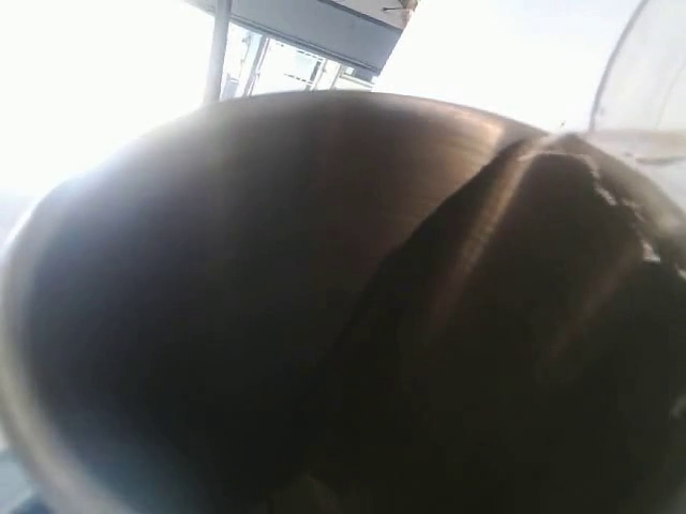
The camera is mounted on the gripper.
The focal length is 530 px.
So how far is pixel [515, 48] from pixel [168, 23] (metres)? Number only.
2.00
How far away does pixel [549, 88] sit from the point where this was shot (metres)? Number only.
0.39
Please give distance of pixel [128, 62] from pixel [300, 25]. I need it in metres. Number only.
0.70
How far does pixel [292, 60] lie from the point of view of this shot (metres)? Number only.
2.74
